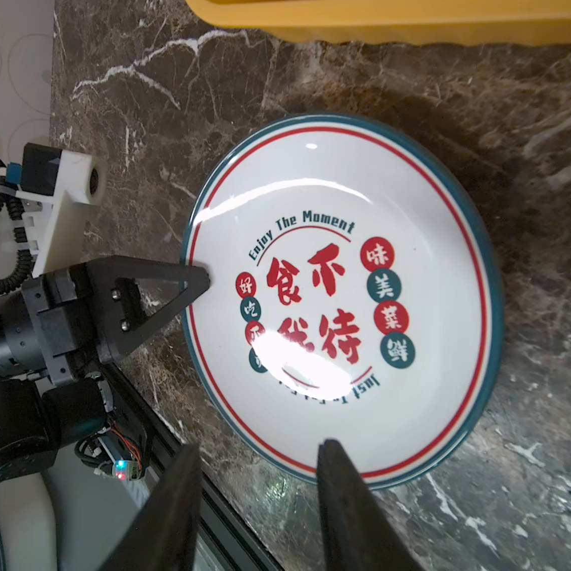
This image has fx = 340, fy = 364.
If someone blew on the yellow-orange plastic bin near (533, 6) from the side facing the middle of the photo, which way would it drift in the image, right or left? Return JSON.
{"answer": "right"}
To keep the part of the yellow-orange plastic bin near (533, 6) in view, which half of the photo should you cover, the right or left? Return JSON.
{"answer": "left"}
